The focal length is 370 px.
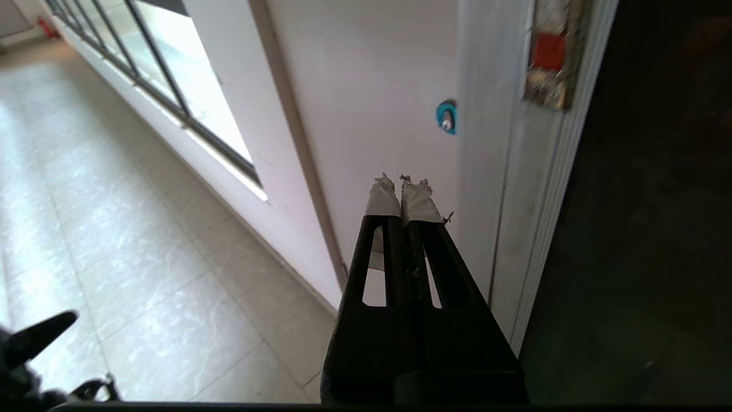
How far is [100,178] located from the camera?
2.844 meters

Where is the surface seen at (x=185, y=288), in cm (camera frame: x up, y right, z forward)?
(-43.4, -96.4, 196.1)

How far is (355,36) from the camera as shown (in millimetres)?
548

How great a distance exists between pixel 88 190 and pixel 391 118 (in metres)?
3.043

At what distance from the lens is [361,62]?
574 millimetres

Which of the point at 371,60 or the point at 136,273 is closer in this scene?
the point at 371,60

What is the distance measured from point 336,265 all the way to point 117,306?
1.449m

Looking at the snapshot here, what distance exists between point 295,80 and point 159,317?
1629mm

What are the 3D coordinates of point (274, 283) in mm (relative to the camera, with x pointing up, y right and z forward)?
(-390, -466, 1876)

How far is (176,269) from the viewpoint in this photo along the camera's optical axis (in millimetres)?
2061

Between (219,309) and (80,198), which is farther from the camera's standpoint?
(80,198)

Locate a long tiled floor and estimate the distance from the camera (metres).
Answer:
[114, 229], 2.394 metres

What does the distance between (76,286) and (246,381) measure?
1328 millimetres

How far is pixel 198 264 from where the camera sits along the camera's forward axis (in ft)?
6.763

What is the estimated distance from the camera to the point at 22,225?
2.654 meters

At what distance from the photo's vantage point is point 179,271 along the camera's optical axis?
6.731 ft

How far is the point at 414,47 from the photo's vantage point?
47.9cm

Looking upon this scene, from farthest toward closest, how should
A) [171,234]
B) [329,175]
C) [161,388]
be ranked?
1. [171,234]
2. [161,388]
3. [329,175]
